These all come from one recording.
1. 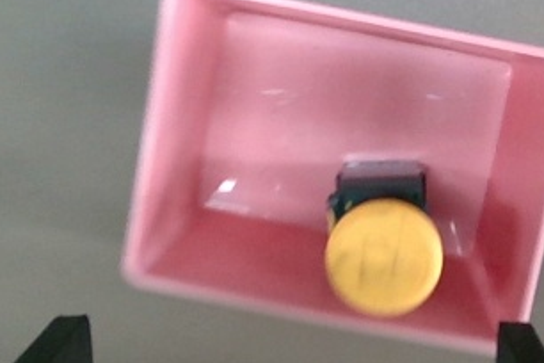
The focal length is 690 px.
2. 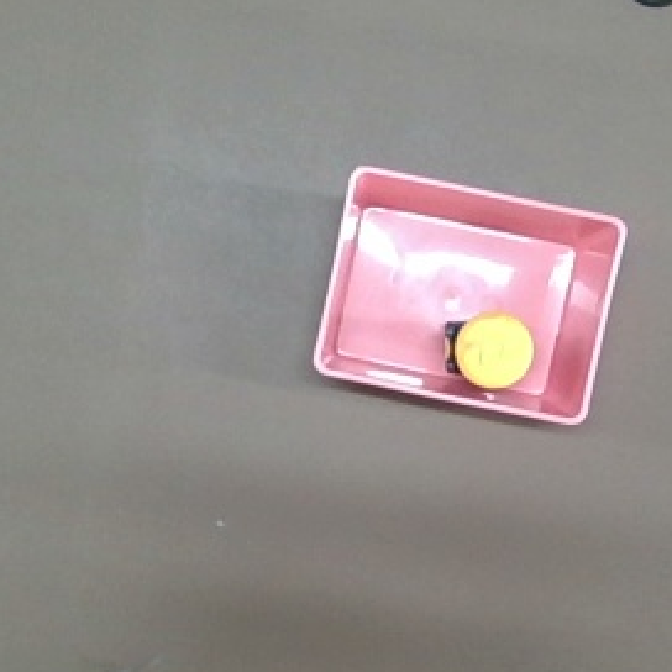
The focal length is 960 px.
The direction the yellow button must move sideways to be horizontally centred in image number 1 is left.
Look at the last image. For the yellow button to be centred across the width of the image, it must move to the left.
